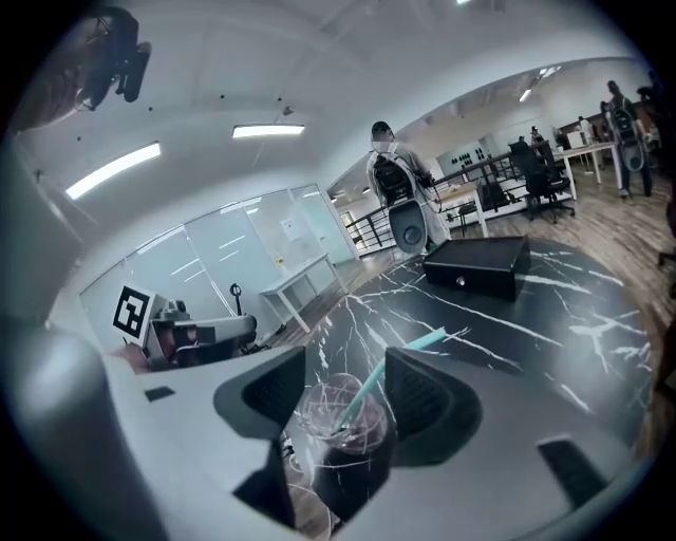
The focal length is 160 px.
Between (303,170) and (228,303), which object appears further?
(303,170)

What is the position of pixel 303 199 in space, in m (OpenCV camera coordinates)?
(-0.962, -1.697, 3.619)

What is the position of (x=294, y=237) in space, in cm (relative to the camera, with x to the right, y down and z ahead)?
(-105.2, -68.2, 328.6)

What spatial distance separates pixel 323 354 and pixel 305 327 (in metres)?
1.889

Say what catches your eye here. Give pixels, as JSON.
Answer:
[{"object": "clear cup", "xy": [340, 422]}]

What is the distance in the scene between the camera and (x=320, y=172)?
3978 millimetres

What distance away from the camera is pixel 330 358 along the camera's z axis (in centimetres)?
37.0

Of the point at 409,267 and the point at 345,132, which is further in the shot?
the point at 345,132

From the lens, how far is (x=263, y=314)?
2.586m

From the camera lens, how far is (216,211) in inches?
90.80

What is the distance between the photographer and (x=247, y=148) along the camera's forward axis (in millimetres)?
2619

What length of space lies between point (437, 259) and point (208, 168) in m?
3.904

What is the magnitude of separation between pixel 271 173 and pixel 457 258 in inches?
158.54

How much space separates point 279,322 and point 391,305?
2.783 meters

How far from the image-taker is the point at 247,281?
8.282 ft

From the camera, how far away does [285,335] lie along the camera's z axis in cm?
233.5

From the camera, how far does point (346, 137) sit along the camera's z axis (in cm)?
303.0

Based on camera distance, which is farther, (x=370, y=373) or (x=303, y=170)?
(x=303, y=170)
